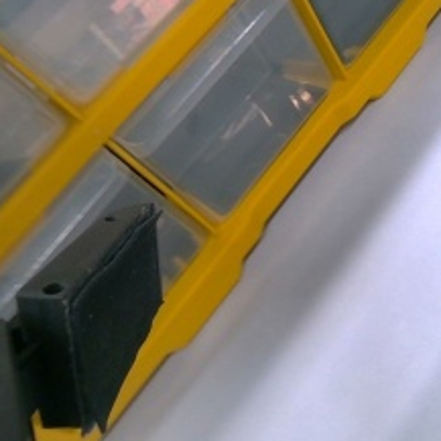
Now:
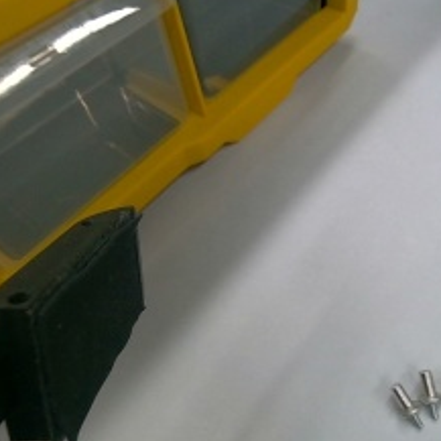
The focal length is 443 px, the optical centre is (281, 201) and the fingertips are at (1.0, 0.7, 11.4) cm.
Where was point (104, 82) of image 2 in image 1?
[266, 78]
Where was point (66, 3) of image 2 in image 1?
[221, 14]
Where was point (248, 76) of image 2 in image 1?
[379, 37]
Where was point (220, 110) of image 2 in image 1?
[359, 71]
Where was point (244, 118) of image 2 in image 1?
[382, 73]
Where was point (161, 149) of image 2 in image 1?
[315, 114]
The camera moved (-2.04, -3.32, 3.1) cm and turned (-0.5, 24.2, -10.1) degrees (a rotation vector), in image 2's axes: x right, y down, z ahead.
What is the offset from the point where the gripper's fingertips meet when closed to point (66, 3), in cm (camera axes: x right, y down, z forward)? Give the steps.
Match in image 1: (221, 14)
Lens distortion: small
Corrected for the turn = (221, 14) rotated by (0.5, -24.2, 10.1) degrees = (49, -46)
Disparity in y = -46 - 3 = -49 px
Pixels from centre = -46 - 201 = -247 px
Depth = (focal length · move down - pixels from centre · move ahead) / disparity = (443 · (-3.32) - (-247) · 3.1) / (-49) = (-1470.76 - (-765.7)) / (-49) = -705.06 / (-49) = 14.4 cm
Right of the camera = (x - centre x) · depth / focal length = (66 - 281) · 14.4 / 443 = -7.0 cm
Down from the camera = (y - centre y) · depth / focal length = (3 - 201) · 14.4 / 443 = -6.4 cm
From the fingertips = (right, down, depth) - fingertips = (-7.0, -6.4, 14.4) - (1.0, 0.7, 11.4) = (-8.0, -7.1, 3.0) cm
Between the fingers? no
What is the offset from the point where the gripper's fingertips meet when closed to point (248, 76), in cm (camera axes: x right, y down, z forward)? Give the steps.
Match in image 1: (379, 37)
Lens distortion: small
Corrected for the turn = (379, 37) rotated by (0.5, -24.2, 10.1) degrees = (218, 38)
Disparity in y = 38 - 76 = -38 px
Pixels from centre = 38 - 201 = -163 px
Depth = (focal length · move down - pixels from centre · move ahead) / disparity = (443 · (-3.32) - (-163) · 3.1) / (-38) = (-1470.76 - (-505.3)) / (-38) = -965.46 / (-38) = 25.4 cm
Right of the camera = (x - centre x) · depth / focal length = (248 - 281) · 25.4 / 443 = -1.9 cm
Down from the camera = (y - centre y) · depth / focal length = (76 - 201) · 25.4 / 443 = -7.2 cm
From the fingertips = (right, down, depth) - fingertips = (-1.9, -7.2, 25.4) - (1.0, 0.7, 11.4) = (-2.9, -7.9, 14.0) cm
Between the fingers? no
